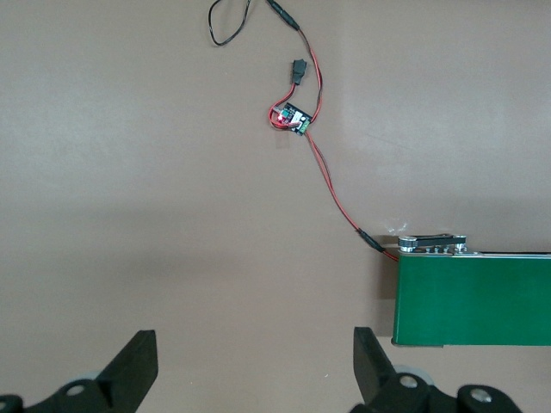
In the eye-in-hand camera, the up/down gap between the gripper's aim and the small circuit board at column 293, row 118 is 0.178 m up.
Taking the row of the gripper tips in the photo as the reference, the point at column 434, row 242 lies above it.
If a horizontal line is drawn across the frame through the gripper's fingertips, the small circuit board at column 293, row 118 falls above it.
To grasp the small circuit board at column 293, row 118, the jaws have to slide right.
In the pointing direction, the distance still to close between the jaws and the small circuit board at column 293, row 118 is 0.398 m.
